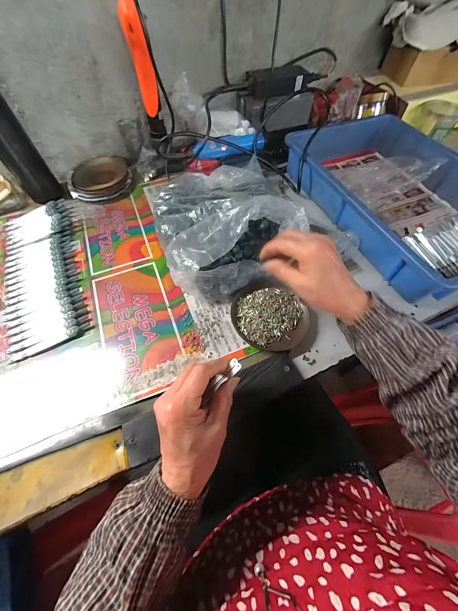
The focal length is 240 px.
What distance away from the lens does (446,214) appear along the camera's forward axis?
1.646 ft

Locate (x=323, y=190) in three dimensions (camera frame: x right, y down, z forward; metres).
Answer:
(0.185, -0.226, 0.465)

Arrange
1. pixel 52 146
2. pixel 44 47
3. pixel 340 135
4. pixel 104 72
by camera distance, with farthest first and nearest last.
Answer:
1. pixel 340 135
2. pixel 52 146
3. pixel 104 72
4. pixel 44 47

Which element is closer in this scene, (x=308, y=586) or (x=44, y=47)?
(x=308, y=586)

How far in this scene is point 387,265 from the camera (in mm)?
384

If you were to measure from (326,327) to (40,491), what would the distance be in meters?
0.40

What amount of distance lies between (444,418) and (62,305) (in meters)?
0.51

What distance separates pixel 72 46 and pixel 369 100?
0.65 metres

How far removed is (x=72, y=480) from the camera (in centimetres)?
25.9

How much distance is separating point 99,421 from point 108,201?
0.44 metres

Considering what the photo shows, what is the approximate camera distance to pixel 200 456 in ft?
0.67

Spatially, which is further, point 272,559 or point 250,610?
point 272,559

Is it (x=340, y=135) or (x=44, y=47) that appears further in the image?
(x=340, y=135)

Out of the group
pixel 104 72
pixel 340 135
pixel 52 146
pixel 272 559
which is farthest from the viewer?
pixel 340 135

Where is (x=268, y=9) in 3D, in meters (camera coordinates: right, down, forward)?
(0.079, -0.598, 0.478)

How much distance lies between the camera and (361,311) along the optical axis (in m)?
0.25

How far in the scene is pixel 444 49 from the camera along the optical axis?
0.54m

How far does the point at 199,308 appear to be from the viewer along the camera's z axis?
37.7 cm

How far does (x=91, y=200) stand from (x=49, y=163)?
127 mm

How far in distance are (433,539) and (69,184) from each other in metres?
1.08

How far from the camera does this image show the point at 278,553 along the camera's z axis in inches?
9.50

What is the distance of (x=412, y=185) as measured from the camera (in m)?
0.51

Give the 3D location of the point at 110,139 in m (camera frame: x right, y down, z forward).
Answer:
(-0.267, -0.373, 0.533)
